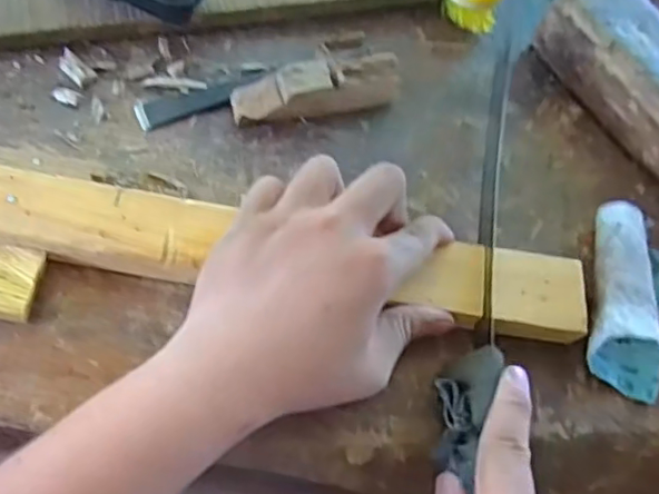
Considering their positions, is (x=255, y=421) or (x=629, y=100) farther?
(x=629, y=100)

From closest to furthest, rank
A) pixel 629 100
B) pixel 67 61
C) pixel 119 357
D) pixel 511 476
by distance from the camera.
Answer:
1. pixel 511 476
2. pixel 119 357
3. pixel 67 61
4. pixel 629 100

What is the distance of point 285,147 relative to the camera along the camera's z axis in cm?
38.9

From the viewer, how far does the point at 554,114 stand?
441 millimetres

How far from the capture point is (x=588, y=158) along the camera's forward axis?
0.430 m

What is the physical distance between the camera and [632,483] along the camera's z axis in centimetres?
35.6

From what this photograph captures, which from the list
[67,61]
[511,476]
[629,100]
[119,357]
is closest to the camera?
[511,476]

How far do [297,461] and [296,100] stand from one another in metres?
0.202

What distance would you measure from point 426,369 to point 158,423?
0.493 feet

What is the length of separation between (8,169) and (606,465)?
34.5cm

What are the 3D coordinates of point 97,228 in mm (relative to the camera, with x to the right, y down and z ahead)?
(-120, -10, 315)

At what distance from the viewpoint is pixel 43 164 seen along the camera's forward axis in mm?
334

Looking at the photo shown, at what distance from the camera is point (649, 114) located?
0.414m

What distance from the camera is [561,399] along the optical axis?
35.2 cm

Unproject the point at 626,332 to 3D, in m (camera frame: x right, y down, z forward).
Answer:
(0.136, 0.042, 0.337)

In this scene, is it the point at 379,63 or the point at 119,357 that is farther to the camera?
the point at 379,63

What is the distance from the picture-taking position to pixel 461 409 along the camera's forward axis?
0.310 metres

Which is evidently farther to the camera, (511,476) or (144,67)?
(144,67)

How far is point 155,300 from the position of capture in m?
0.326

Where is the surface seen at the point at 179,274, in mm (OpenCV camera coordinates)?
(-78, 14, 320)

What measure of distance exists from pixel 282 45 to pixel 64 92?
143 millimetres

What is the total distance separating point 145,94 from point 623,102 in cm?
28.1

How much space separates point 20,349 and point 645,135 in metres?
0.369
